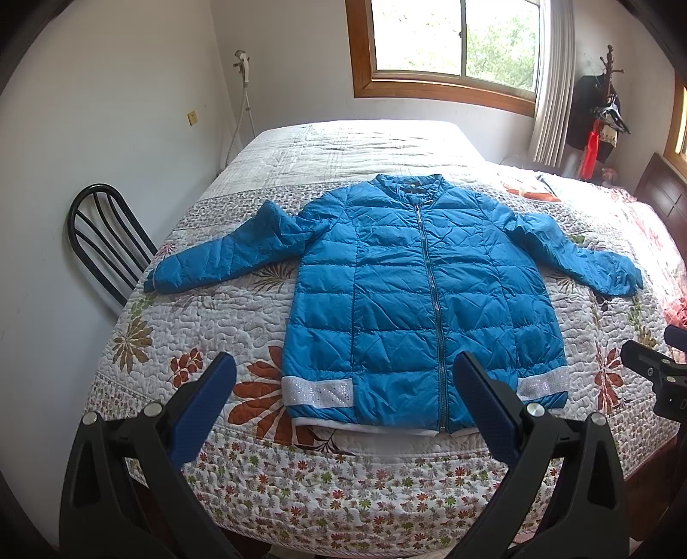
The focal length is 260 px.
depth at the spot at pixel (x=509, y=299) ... 37.5 centimetres.
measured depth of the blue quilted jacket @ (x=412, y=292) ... 40.4 centimetres.
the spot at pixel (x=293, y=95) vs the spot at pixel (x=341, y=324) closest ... The spot at pixel (x=341, y=324).
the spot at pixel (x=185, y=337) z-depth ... 42.4 centimetres.
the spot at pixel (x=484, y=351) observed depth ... 32.7 centimetres.
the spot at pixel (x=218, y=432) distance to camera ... 30.9 centimetres.
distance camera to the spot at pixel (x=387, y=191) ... 60.2 centimetres.
